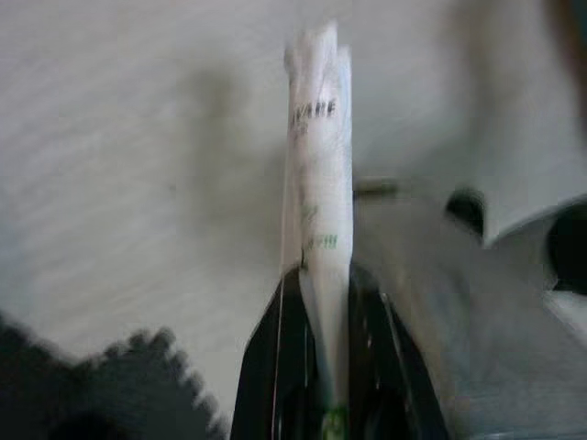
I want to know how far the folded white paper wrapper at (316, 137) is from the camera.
The camera is 4.9 inches from the folded white paper wrapper at (316, 137).
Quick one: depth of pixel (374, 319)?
3.1 inches or so.
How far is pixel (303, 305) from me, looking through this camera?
Somewhere near 3.4 inches.
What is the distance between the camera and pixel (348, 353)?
It's roughly 3.2 inches from the lens.
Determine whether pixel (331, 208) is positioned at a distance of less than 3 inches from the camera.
nope
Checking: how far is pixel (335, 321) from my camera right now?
3.4 inches or so.
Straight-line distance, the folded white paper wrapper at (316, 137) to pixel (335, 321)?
~2.5 inches
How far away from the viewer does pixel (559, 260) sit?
The camera is 13.8 inches from pixel (559, 260).
